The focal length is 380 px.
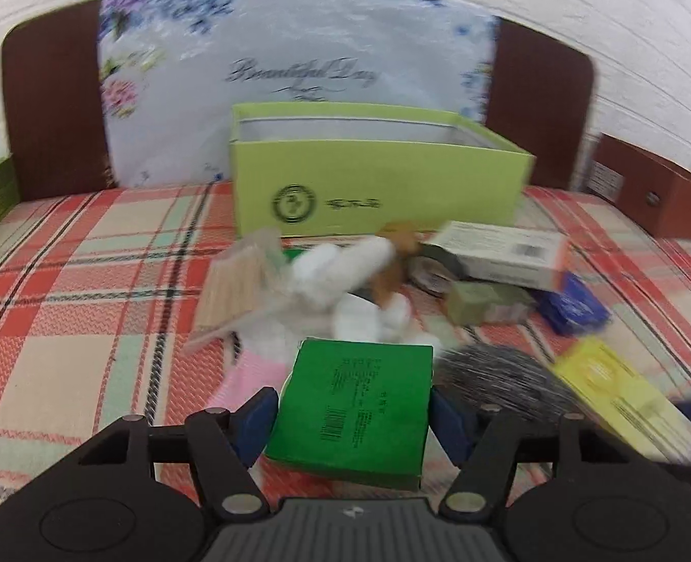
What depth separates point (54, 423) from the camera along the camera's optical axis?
0.155 meters

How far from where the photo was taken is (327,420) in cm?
12.2

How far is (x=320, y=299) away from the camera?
0.694ft

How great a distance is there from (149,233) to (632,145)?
2.594 ft

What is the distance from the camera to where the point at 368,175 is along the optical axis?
30.3 centimetres

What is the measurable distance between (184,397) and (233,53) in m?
0.364

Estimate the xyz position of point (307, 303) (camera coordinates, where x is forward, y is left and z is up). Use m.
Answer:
(0.213, 0.022, -0.013)

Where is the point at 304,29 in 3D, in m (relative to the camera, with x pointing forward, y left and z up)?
(0.360, 0.048, 0.284)

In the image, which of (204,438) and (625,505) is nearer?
(625,505)

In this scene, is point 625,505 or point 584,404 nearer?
point 625,505

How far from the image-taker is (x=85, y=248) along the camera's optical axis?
0.954 ft

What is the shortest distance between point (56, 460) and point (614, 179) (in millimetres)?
750

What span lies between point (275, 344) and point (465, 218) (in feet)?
0.766

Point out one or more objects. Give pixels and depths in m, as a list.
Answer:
- green box (359, 410): 0.123 m

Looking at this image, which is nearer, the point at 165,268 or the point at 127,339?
the point at 127,339

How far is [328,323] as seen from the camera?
216mm

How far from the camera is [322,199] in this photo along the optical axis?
1.007ft

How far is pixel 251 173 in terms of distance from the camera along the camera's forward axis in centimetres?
27.8
